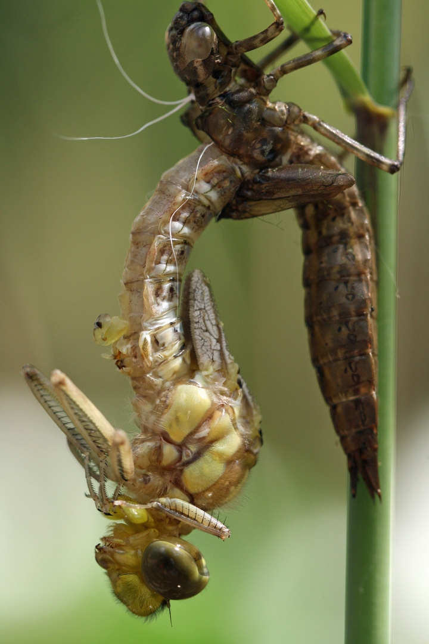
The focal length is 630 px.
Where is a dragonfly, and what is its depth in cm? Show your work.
Position in the image: (164, 399)
Endpoints: (145, 615), (190, 154)
Span in pixels = √((190 − 145)² + (615 − 154)²) = 463 px
True span ≈ 3.8 cm
Distance from the camera = focal length × true span / span in pixels = 630 × 3.8 / 463 = 5.2 cm
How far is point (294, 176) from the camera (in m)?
0.05
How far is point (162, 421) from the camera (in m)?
0.05
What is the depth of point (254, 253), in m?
0.07
